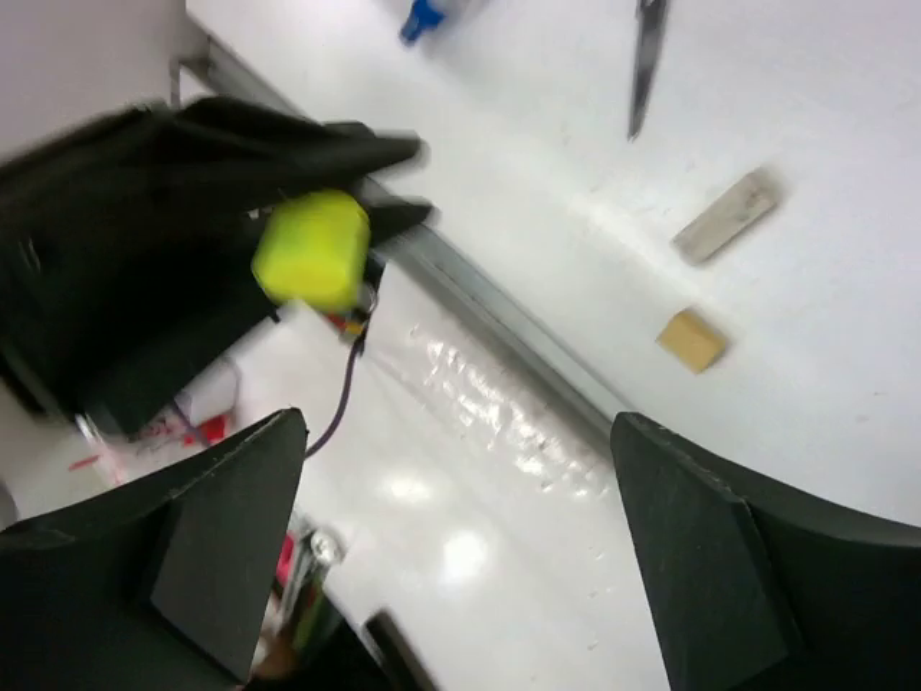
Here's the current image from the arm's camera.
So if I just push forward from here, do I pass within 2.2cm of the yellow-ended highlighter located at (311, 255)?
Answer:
No
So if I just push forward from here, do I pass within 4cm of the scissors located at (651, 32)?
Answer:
No
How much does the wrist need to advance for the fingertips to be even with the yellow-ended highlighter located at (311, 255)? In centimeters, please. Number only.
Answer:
3.8
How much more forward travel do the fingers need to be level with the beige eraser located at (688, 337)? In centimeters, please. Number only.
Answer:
13.7
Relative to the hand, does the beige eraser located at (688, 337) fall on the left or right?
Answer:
right
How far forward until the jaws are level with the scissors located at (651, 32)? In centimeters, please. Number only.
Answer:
23.5
